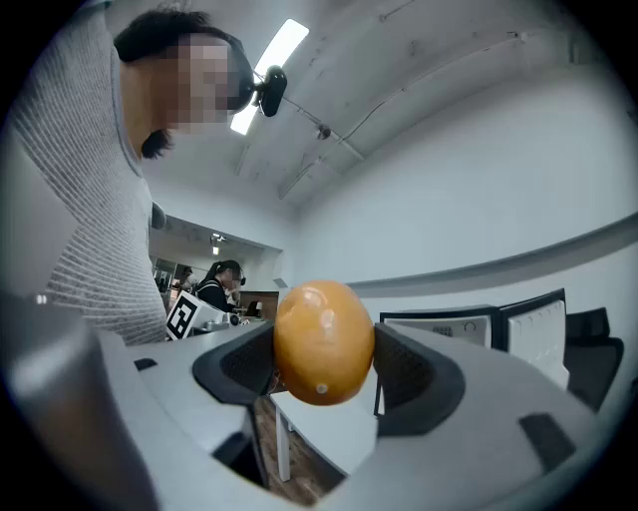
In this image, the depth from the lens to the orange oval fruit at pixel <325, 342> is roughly 7.3 centimetres.
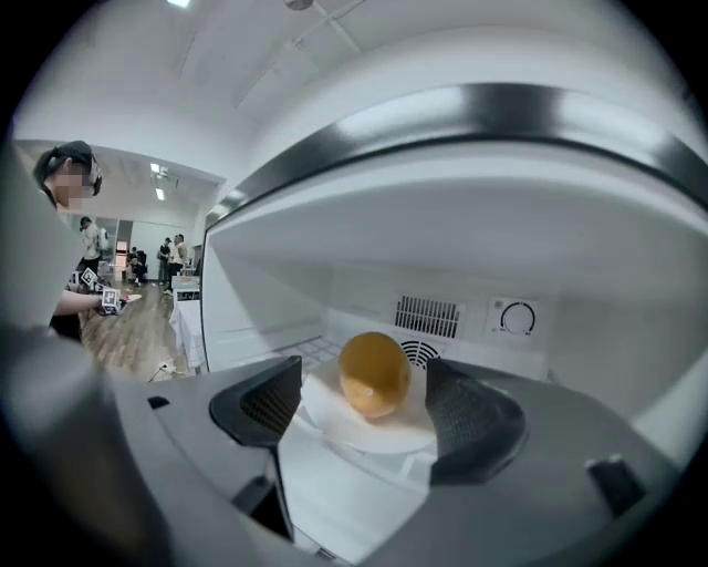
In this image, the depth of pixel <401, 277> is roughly 25.3 centimetres.
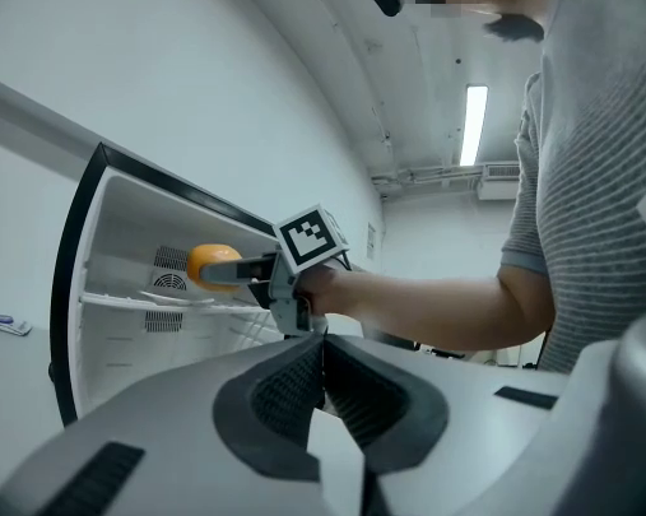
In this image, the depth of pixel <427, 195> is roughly 238.3 centimetres.
